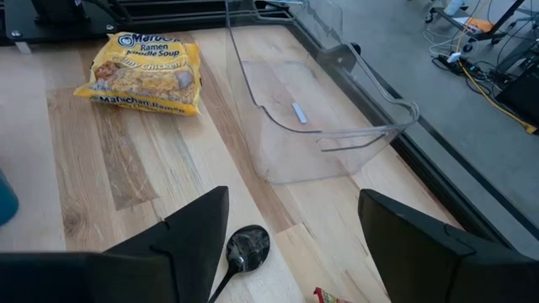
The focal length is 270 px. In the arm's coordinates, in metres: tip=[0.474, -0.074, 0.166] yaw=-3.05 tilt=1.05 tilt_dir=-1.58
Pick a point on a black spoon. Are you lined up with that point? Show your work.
Black spoon: pixel (248, 245)
Spot straight below the gripper: (245, 295)
Gap right in the picture ≈ -0.001 m
Gap up in the picture ≈ 0.042 m
Picture right, in the arm's axes = (cos(yaw), sin(yaw)) = (cos(-3.05), sin(-3.05)) = (-0.996, -0.091)
Picture up, in the arm's axes = (-sin(yaw), cos(yaw)) = (0.091, -0.996)
Move = gap right · picture right + gap up · picture up = -0.001 · (-0.996, -0.091) + 0.042 · (0.091, -0.996) = (0.005, -0.042) m
Target = tip + move = (0.474, -0.074) + (0.005, -0.042) = (0.479, -0.116) m
Length of the move = √(0.005² + (-0.042)²) = 0.042 m
Lined up (within 0.02 m)? 0.042 ≥ 0.02, so no
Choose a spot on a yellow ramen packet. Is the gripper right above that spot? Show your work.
Yellow ramen packet: pixel (145, 77)
Spot straight below the gripper: (245, 295)
Gap right in the picture ≈ -0.139 m
Gap up in the picture ≈ 0.216 m
Picture right, in the arm's axes = (cos(yaw), sin(yaw)) = (cos(-3.05), sin(-3.05)) = (-0.996, -0.091)
Picture up, in the arm's axes = (-sin(yaw), cos(yaw)) = (0.091, -0.996)
Move = gap right · picture right + gap up · picture up = -0.139 · (-0.996, -0.091) + 0.216 · (0.091, -0.996) = (0.158, -0.202) m
Target = tip + move = (0.474, -0.074) + (0.158, -0.202) = (0.632, -0.276) m
Length of the move = √(0.158² + (-0.202)²) = 0.256 m
Lined up (within 0.02 m)? 0.256 ≥ 0.02, so no
